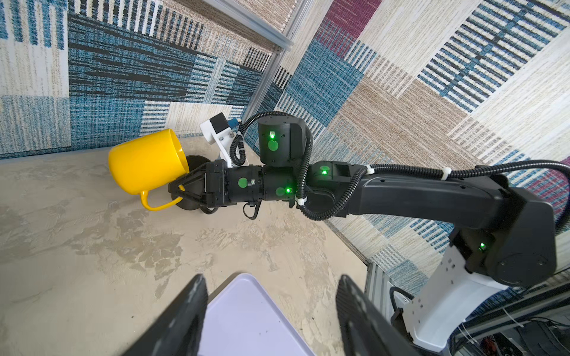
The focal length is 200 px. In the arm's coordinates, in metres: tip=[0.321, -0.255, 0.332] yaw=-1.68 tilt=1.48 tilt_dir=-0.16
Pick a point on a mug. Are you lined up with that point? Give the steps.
Mug: at (148, 166)
Going straight down, the gripper lands: below the picture
Error right in the picture ~ -0.138 m
Error up in the picture ~ 0.201 m
Picture right, in the arm's axes = (cos(yaw), sin(yaw)) = (cos(-1.68), sin(-1.68)) = (-0.109, -0.994)
Picture up, in the arm's axes = (-sin(yaw), cos(yaw)) = (0.994, -0.109)
Move = error right * picture right + error up * picture up = -0.138 * (-0.109, -0.994) + 0.201 * (0.994, -0.109) = (0.215, 0.115) m
Goal = tip + move = (0.321, -0.255) + (0.215, 0.115) = (0.536, -0.140) m
Length of the move = sqrt(0.215**2 + 0.115**2) = 0.244 m
Lined up (within 0.02 m)? 0.244 >= 0.02, so no
